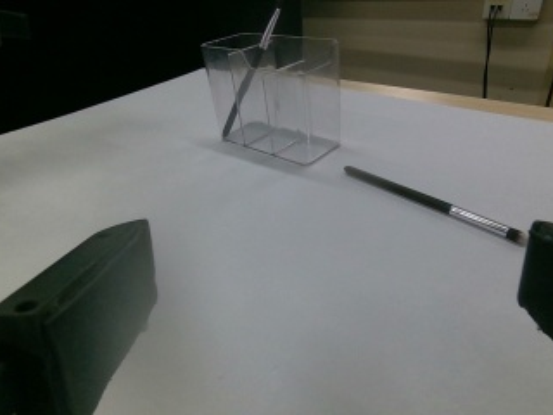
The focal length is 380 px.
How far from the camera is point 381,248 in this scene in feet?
0.805

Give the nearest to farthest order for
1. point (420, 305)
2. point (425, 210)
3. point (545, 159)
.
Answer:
point (420, 305) < point (425, 210) < point (545, 159)

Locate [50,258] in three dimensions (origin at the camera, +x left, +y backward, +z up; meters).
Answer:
(0.163, -0.283, -0.037)

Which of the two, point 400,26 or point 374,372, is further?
point 400,26

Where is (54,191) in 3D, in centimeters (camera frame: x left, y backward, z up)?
(21.0, -36.9, 1.6)

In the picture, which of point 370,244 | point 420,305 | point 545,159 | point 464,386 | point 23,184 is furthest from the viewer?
point 23,184

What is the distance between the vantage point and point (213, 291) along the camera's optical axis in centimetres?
23.4

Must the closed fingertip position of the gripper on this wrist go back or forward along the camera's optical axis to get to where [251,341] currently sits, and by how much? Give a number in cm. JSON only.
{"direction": "forward", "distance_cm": 8.8}

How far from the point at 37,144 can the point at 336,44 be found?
0.384 m

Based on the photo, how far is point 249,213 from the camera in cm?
29.8

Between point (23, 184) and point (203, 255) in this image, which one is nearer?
point (203, 255)

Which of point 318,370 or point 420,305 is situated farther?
point 420,305

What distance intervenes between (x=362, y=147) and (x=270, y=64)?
12.4 cm

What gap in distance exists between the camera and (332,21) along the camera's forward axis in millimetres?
1586

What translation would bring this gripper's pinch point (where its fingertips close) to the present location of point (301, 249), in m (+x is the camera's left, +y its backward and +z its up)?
(-0.001, -0.144, -0.022)

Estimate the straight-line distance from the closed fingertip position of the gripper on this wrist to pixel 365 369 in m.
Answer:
0.100

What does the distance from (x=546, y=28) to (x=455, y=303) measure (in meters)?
1.376

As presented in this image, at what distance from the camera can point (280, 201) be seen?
0.307 metres

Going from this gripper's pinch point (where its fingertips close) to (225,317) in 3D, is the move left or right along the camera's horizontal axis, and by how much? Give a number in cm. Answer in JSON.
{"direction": "left", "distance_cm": 4.5}

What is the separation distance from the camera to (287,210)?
296mm

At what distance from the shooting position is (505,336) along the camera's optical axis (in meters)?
0.179

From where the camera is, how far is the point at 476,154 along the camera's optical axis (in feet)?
1.083

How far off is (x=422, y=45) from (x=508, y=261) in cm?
141.9

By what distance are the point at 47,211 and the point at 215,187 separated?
146mm

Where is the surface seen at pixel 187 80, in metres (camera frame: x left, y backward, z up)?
(0.153, -0.662, 0.221)

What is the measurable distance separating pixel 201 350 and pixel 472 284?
156mm

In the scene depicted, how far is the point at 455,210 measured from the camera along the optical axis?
26.1 cm
